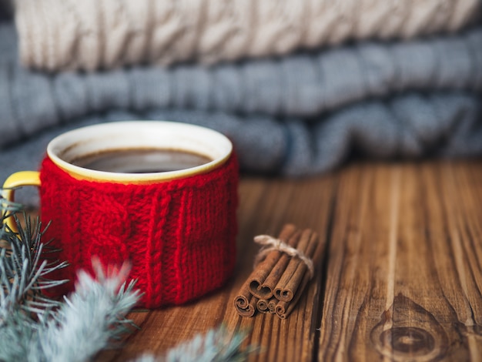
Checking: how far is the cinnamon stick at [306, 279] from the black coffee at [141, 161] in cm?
10
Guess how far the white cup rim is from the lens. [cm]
43
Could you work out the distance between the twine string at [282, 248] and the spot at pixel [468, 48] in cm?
21
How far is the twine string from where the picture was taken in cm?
41
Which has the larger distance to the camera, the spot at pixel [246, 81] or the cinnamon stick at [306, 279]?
spot at pixel [246, 81]
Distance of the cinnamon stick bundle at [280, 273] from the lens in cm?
39
